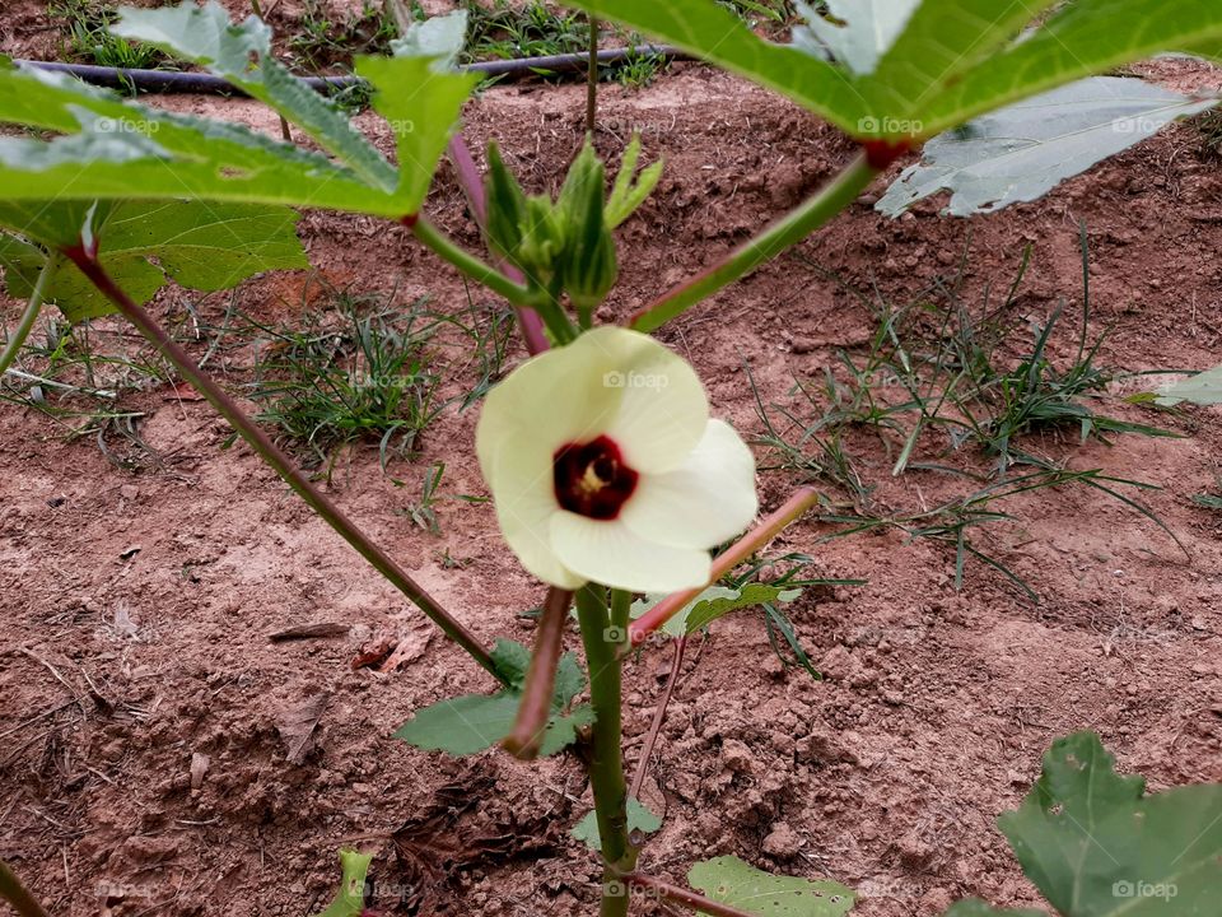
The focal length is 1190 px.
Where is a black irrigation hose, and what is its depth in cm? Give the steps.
Position in the image: (330, 85)
Edge pixels: (19, 60), (686, 55)
Apparent size = √((686 − 19)² + (60 − 55)²) = 667 px
Physical size ≈ 45.5 cm
Distance from the camera = focal length × physical size ÷ apparent size = 1190 × 45.5 ÷ 667 = 81.2 cm
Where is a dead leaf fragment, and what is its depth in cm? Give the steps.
Position in the image: (311, 631)
Edge pixels: (267, 636), (351, 627)
Apparent size = √((351 − 267)² + (636 − 627)²) = 84 px
Physical size ≈ 3.6 cm
Distance from the camera = focal length × physical size ÷ apparent size = 1190 × 3.6 ÷ 84 = 51.0 cm
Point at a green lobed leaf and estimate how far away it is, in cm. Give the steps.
Position in the image: (1038, 145)
Edge pixels: (877, 204), (1211, 102)
Apparent size = √((1211 − 877)² + (204 − 102)²) = 349 px
Physical size ≈ 11.1 cm
Distance from the camera = focal length × physical size ÷ apparent size = 1190 × 11.1 ÷ 349 = 37.8 cm
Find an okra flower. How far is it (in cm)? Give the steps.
Position in the image: (614, 465)
Edge pixels: (497, 386), (721, 541)
Apparent size = √((721 − 497)² + (541 − 386)²) = 272 px
Physical size ≈ 6.0 cm
Distance from the camera = focal length × physical size ÷ apparent size = 1190 × 6.0 ÷ 272 = 26.2 cm
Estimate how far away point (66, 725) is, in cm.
46.2
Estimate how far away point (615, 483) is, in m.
0.27
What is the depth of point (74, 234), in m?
0.32
